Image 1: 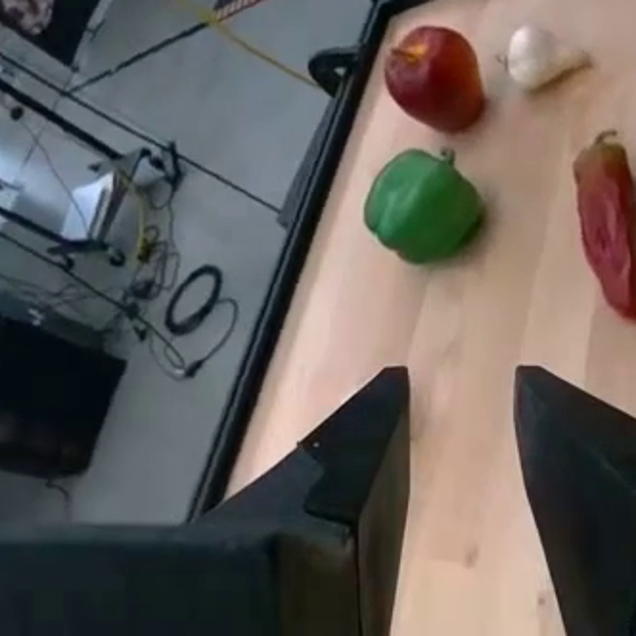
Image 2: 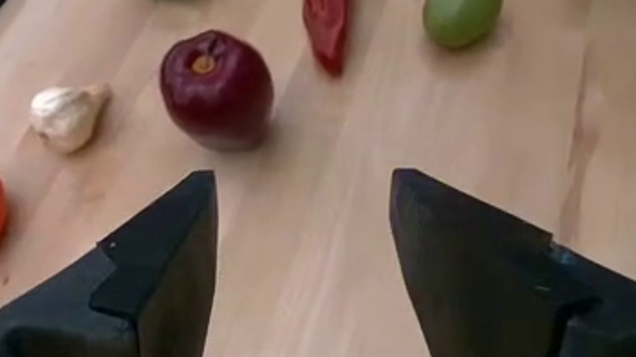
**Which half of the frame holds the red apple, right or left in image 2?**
Left.

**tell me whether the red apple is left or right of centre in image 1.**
Right.

